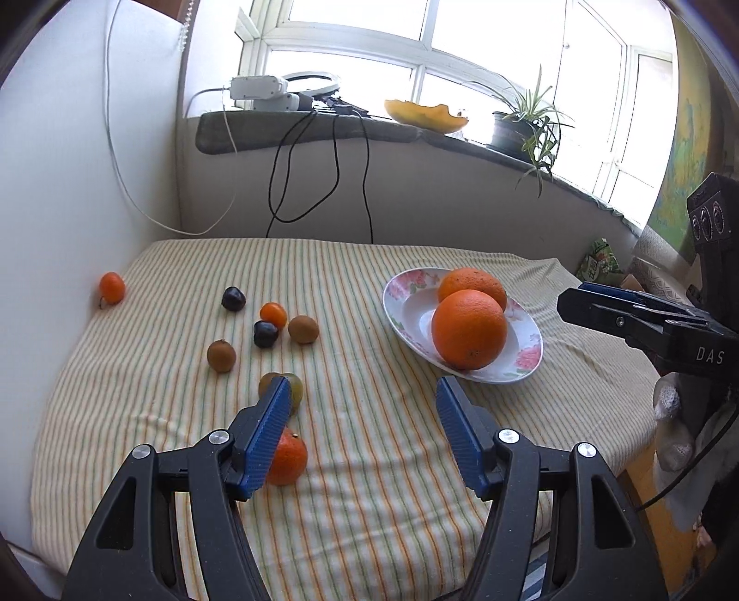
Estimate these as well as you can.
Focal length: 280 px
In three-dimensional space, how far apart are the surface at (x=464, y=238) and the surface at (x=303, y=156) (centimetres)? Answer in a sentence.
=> Taking depth into account, the surface at (x=464, y=238) and the surface at (x=303, y=156) are 41.1 centimeters apart.
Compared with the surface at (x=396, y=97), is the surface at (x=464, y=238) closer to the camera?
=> Yes
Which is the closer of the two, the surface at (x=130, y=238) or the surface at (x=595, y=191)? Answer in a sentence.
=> In the comparison between the surface at (x=130, y=238) and the surface at (x=595, y=191), the closer to the camera is the surface at (x=130, y=238).
